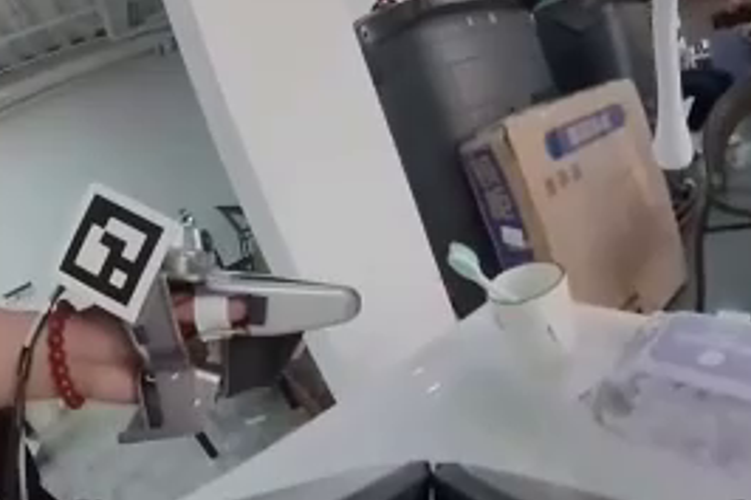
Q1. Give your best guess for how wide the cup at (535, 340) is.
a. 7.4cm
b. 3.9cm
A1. a. 7.4cm

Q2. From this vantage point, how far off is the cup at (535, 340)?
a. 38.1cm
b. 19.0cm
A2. a. 38.1cm

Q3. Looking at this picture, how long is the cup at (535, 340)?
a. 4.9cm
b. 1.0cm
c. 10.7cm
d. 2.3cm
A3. c. 10.7cm

